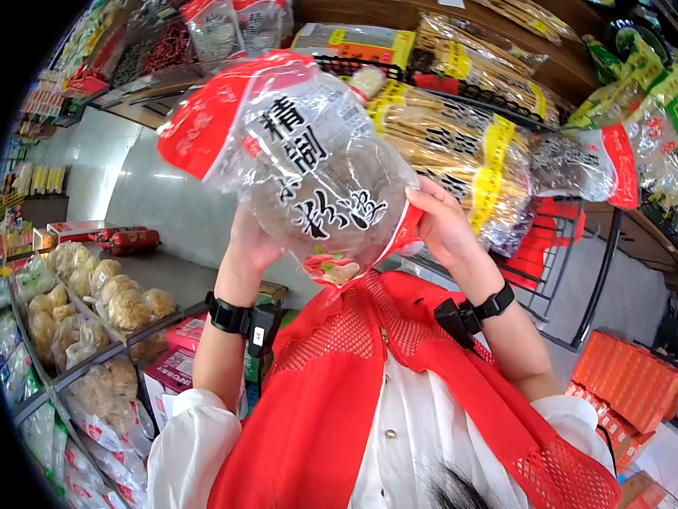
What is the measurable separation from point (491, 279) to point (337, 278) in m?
0.184

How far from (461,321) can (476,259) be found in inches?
2.98

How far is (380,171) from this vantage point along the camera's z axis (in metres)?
0.272

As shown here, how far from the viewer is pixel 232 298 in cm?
29.8

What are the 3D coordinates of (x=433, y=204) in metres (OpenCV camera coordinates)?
(0.102, -0.056, 0.269)

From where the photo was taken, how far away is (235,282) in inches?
11.71

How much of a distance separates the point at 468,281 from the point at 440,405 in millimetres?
158

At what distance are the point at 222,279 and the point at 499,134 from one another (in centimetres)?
52.8

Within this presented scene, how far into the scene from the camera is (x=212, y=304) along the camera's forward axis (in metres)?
0.300

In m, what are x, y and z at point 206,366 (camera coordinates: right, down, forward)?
(-0.181, 0.140, 0.291)

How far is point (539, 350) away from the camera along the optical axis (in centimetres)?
24.5

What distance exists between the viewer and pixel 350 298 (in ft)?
1.310

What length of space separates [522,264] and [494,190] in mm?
238

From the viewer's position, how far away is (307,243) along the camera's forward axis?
0.933 feet

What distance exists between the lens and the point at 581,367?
3.777 ft

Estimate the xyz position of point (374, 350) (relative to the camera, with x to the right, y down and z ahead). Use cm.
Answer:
(4.0, 11.1, 28.8)

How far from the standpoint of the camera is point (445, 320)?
0.287 metres
